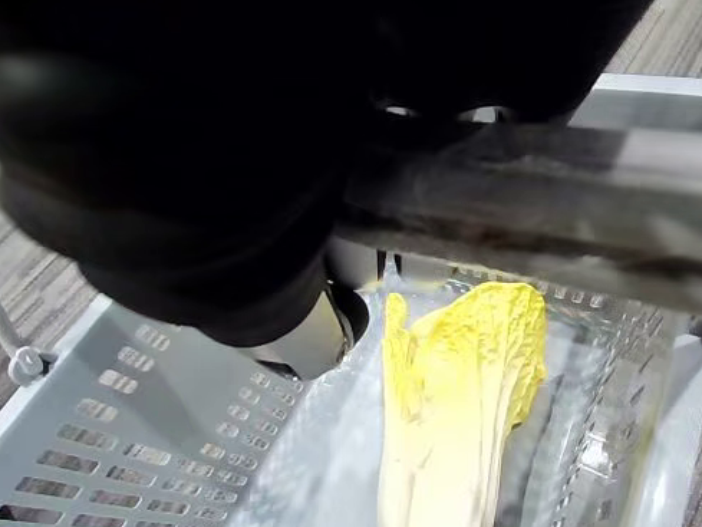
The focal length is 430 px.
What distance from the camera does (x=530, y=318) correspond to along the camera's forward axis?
0.906 ft

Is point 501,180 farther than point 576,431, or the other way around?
point 576,431

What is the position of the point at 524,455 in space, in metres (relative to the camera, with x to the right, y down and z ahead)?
(0.122, 0.135, 0.297)

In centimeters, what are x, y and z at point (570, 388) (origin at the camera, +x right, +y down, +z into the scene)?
(16.0, 9.1, 31.0)

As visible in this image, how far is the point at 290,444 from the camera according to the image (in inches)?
13.86

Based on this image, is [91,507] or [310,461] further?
[310,461]

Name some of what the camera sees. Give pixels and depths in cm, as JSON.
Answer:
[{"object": "slotted basket", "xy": [92, 498], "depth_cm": 24.3}]

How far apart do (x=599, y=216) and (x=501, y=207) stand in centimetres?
1.2

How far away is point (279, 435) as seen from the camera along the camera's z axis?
0.36 metres

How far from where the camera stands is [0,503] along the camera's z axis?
0.672 feet

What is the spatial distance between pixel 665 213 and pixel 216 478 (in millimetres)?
341

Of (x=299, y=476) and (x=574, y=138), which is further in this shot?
(x=299, y=476)

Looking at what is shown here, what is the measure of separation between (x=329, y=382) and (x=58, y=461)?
0.20 meters

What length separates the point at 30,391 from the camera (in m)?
0.21

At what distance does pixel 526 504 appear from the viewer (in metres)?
0.28

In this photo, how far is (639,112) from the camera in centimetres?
21.7

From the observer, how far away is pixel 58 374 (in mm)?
220

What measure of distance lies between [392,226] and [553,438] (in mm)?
292
